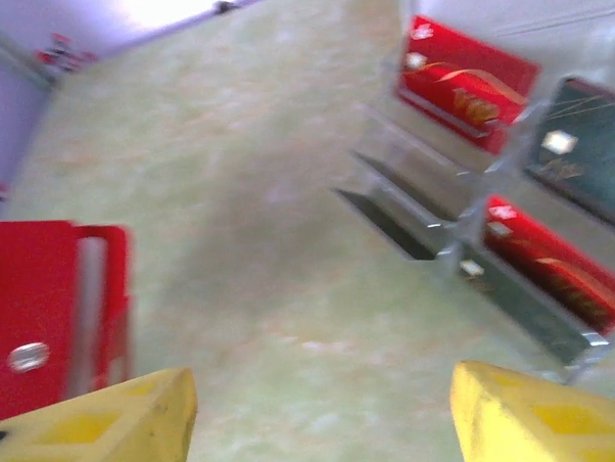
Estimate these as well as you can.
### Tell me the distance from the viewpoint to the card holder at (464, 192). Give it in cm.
24.6 centimeters.

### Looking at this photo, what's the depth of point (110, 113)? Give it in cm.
58.1 centimeters.

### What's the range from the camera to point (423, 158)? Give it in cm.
33.1 centimeters.

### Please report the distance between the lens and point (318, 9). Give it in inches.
18.5 inches.

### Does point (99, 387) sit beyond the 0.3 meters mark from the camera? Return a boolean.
False

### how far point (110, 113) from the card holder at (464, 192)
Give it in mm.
531 millimeters.

